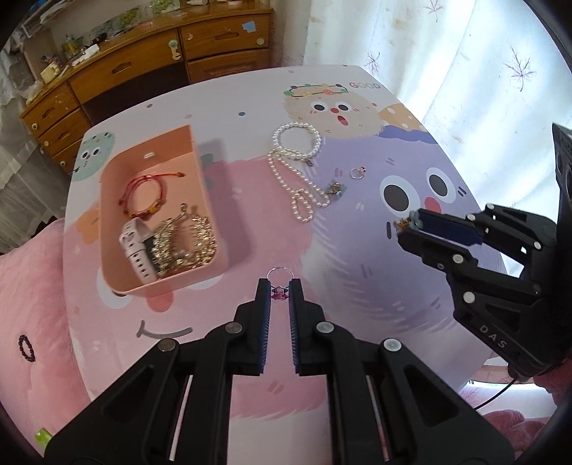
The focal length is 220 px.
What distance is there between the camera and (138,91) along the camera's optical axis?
0.64m

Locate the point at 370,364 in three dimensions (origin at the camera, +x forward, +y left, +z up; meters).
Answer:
(0.062, -0.032, -0.050)

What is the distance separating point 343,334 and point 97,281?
0.934 feet

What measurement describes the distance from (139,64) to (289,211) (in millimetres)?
850

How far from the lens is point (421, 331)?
0.20 metres

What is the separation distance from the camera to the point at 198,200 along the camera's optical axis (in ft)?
0.81

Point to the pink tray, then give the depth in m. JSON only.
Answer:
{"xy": [150, 154], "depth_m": 0.242}

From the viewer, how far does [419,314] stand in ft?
0.68

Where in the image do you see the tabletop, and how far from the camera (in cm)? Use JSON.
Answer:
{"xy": [358, 268], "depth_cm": 22.7}

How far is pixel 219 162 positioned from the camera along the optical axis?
0.27 m

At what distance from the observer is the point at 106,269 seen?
16.5 cm

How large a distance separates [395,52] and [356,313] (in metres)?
0.49

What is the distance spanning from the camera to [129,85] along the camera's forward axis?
592 mm

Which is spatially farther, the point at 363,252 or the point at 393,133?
the point at 393,133

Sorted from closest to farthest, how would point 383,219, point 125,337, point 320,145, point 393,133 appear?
1. point 125,337
2. point 383,219
3. point 320,145
4. point 393,133

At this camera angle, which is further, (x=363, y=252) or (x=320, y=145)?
(x=320, y=145)

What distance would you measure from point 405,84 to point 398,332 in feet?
1.51

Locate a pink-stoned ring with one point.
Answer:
(279, 283)

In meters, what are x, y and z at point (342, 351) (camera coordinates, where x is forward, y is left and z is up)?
(0.065, -0.021, -0.044)

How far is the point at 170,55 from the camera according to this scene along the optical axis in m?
0.56
